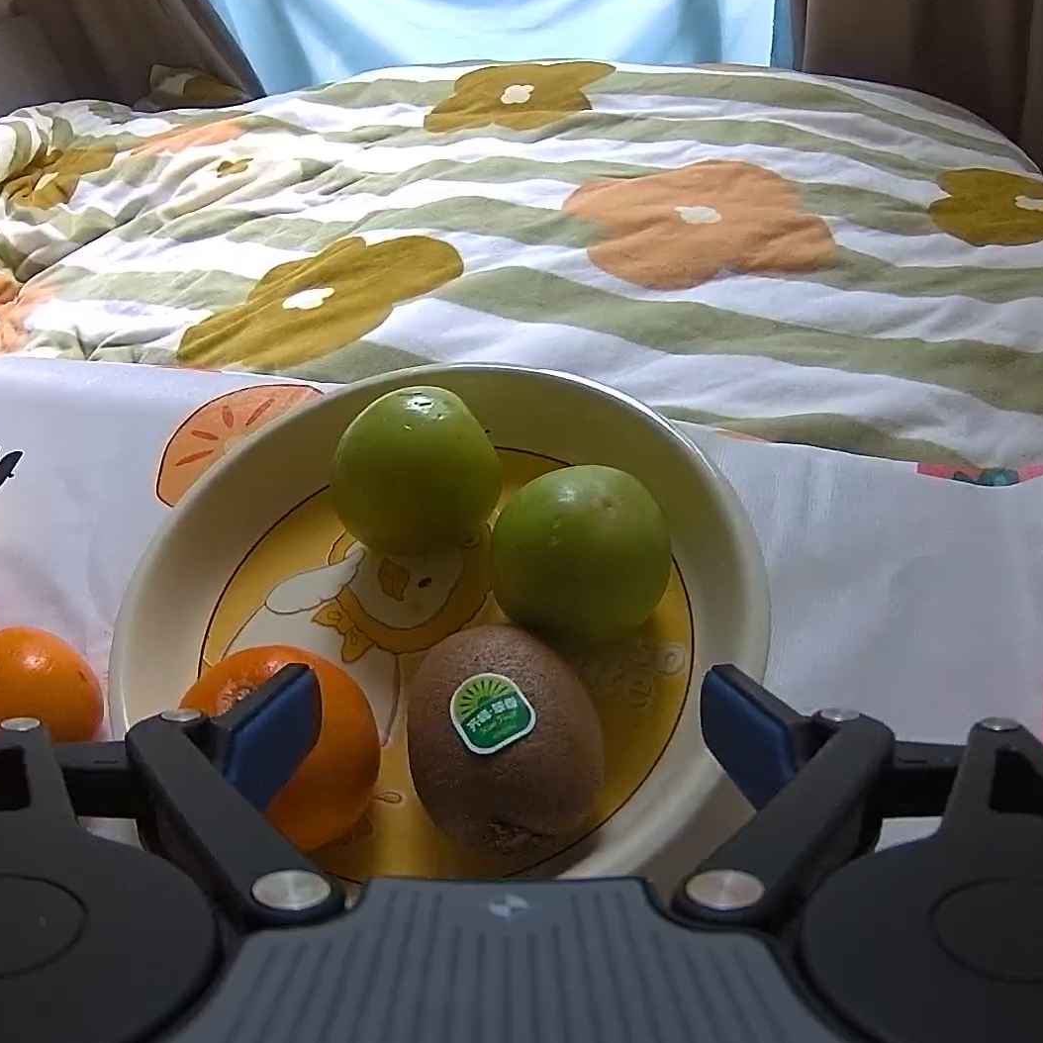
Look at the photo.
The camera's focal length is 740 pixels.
The kiwi is where the bowl @ [733, 527] has to end up. Which way does it move, left or right?
A. left
B. right
Answer:
A. left
Where is the kiwi vertically in the frame compared to the bowl @ [733, 527], up or down?
A. down
B. up
Answer:
A. down
Is the width of the kiwi smaller than 10cm?
A. Yes
B. No
Answer:
A. Yes
